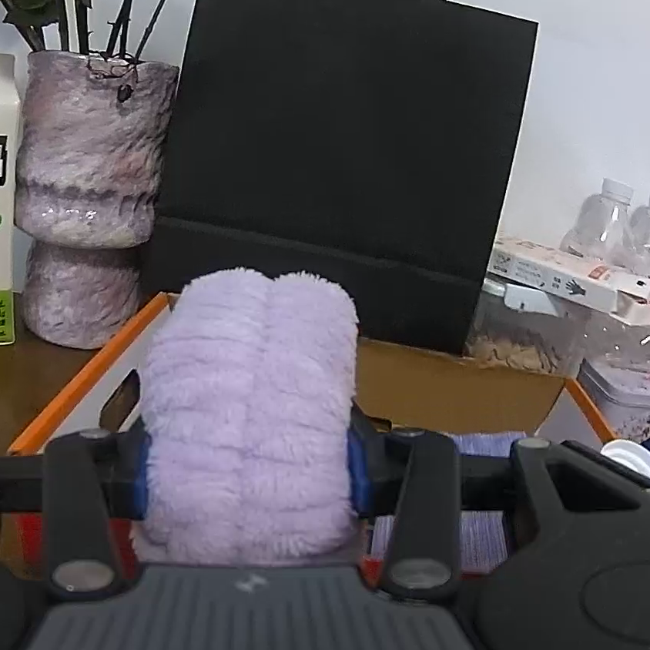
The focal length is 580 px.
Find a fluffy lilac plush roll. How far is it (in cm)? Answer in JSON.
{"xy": [250, 370], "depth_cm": 11.7}
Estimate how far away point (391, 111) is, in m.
0.390
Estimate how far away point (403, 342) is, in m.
0.431
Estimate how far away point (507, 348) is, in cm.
44.4
